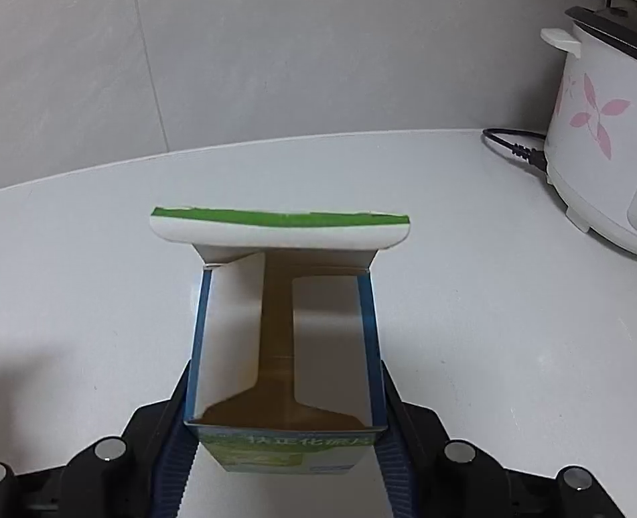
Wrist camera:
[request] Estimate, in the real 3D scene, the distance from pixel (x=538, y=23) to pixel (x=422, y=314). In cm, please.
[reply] Roughly 41.0 cm.
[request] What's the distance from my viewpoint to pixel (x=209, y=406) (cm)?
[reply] Roughly 8.6 cm.
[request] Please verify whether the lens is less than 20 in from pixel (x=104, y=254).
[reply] Yes.
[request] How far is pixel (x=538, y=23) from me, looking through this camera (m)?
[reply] Roughly 0.408 m.
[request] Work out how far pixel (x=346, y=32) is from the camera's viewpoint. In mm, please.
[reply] Roughly 404 mm.
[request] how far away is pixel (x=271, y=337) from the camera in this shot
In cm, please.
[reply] Roughly 9.6 cm.
